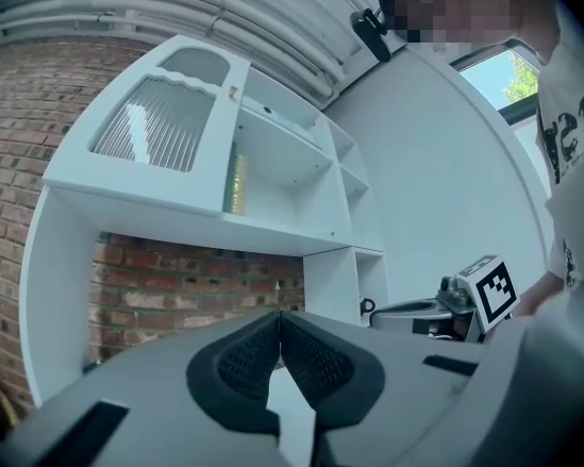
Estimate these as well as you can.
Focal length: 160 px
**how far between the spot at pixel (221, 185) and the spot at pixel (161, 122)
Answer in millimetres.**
183

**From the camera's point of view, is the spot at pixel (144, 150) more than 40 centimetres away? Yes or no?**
no

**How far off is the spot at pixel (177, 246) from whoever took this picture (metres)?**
0.46

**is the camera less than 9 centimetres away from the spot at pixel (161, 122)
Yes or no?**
no

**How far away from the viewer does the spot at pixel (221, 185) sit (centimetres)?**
25

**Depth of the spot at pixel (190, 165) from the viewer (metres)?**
0.23

